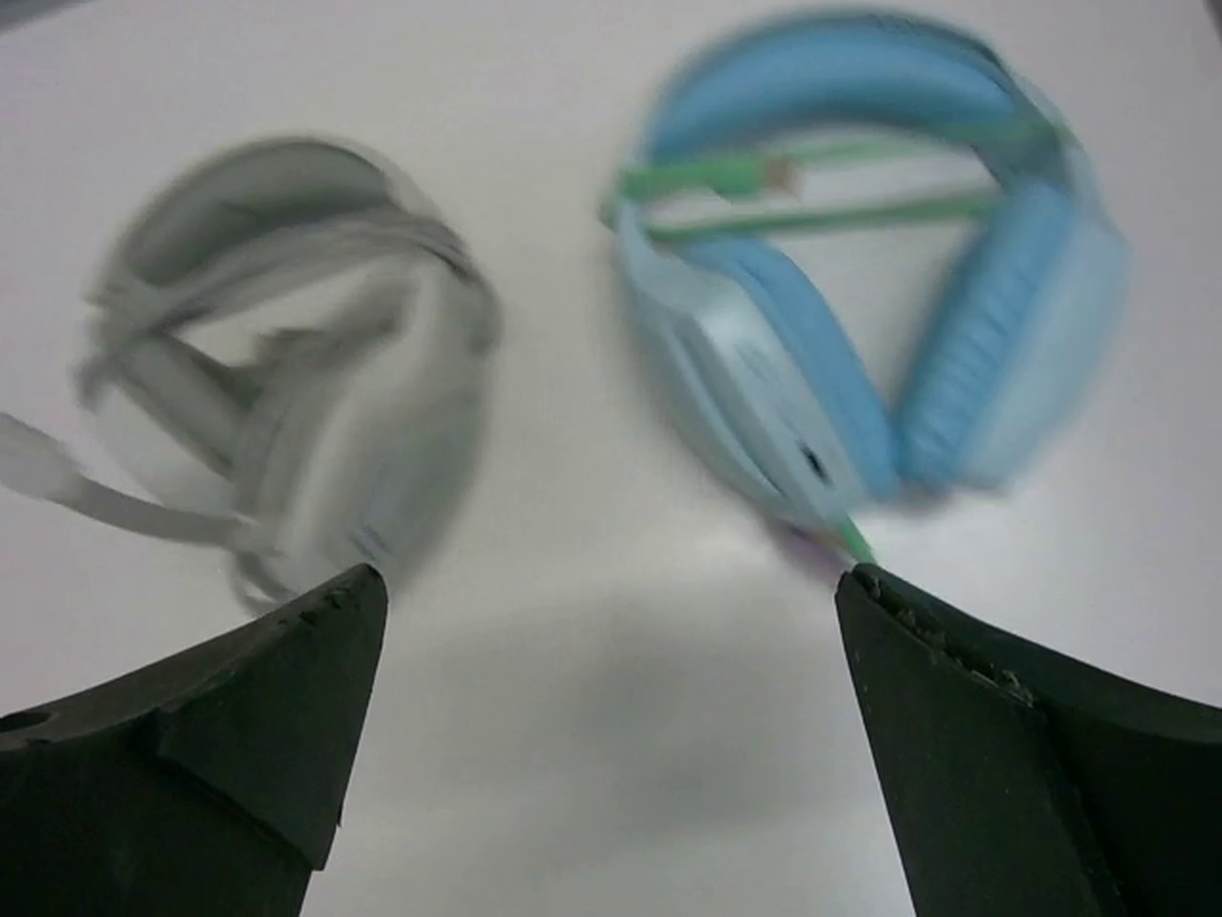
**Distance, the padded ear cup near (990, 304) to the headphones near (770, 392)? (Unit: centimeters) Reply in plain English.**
approx 7.6 cm

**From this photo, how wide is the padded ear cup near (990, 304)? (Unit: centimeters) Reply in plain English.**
About 2.8 cm, judging by the image.

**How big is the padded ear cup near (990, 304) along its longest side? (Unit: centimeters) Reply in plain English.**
About 11.1 cm.

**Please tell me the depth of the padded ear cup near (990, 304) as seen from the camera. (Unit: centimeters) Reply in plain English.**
Around 24.3 cm.

